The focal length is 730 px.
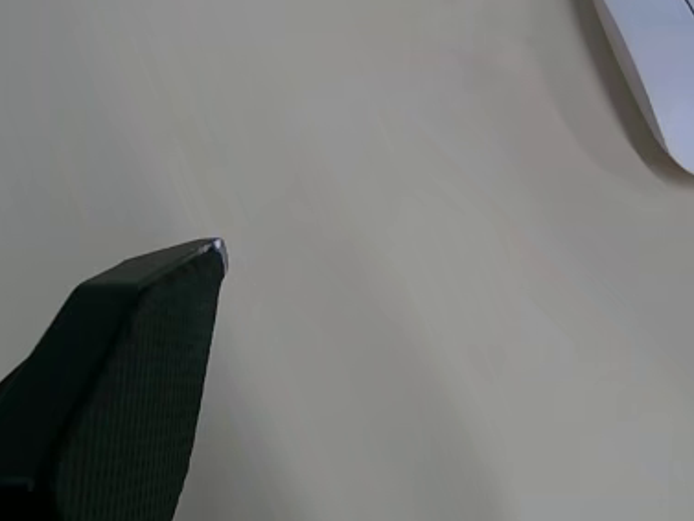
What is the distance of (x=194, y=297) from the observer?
0.093 meters

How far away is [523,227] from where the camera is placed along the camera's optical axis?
23.1cm

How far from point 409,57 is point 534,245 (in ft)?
0.291

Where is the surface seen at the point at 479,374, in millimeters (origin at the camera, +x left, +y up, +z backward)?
(-38, -32, -209)

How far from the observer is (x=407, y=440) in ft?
0.663

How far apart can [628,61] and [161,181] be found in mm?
169

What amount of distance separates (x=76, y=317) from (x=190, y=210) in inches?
6.79

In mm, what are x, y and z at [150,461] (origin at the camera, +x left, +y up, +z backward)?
(20, -20, -76)

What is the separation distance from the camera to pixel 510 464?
0.195 m

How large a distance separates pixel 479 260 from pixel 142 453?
0.543 ft

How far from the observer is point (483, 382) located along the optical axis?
208 mm

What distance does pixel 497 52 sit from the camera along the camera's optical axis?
26.4 centimetres

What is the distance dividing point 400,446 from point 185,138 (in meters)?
0.130

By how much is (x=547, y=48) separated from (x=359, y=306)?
0.124 m

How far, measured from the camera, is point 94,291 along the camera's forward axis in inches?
3.09

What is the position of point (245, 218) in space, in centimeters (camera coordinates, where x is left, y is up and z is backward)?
(3.3, 1.4, -24.1)

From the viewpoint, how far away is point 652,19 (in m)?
0.250

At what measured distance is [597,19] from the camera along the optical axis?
0.266 meters
